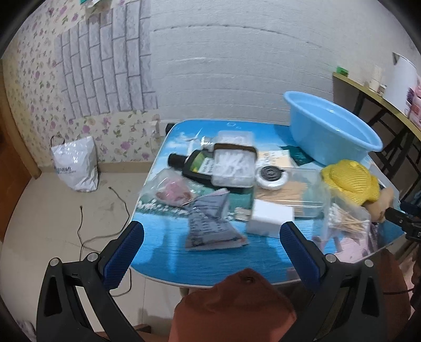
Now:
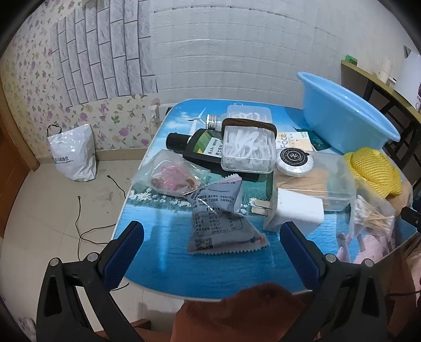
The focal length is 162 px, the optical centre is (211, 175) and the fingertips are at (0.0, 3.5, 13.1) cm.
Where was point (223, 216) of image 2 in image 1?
[212, 221]
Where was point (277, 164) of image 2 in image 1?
[256, 180]
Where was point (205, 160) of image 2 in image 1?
[199, 177]
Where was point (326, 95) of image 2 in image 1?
[306, 115]
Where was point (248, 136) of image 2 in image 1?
[234, 158]
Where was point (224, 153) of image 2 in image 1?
[213, 172]
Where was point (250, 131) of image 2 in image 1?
[235, 153]
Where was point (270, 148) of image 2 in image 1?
[251, 167]
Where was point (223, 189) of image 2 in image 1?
[212, 200]
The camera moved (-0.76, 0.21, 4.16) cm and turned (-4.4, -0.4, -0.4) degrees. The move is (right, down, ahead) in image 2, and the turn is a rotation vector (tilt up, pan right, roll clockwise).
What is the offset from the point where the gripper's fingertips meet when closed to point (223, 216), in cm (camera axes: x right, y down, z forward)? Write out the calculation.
Same point in image 1: (212, 221)
Lens distortion: small
With the camera's turn undone = (212, 221) rotated by (4.4, 0.4, 0.4) degrees = (213, 208)
Parallax in x = 213 - 223 = -10 px
Pixels from centre = 213 - 211 = 2 px
Depth = (focal length * move right - pixels from centre * move ahead) / parallax = (162 * (-0.76) - 2 * 4.16) / (-10) = (-123.12 - 8.32) / (-10) = -131.44 / (-10) = 13.1 cm
Right of the camera = (x - centre x) * depth / focal length = (223 - 211) * 13.1 / 162 = 1.0 cm
Down from the camera = (y - centre y) * depth / focal length = (216 - 175) * 13.1 / 162 = 3.3 cm
Offset = (right, down, depth) - fingertips = (1.0, 3.3, 13.1) - (0.0, 3.5, 13.1) = (1.0, -0.2, 0.0) cm
Between the fingers? yes
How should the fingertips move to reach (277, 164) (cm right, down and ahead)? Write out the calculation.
Same point in image 1: (256, 180)
Lens distortion: too large to triangulate
Depth by eye ~ 14.5 cm
Right of the camera ~ 6.3 cm
Down from the camera ~ -1.1 cm
Offset = (right, down, depth) - fingertips = (6.3, -1.1, 14.5) - (0.0, 3.5, 13.1) = (6.3, -4.6, 1.4) cm
Between the fingers? no
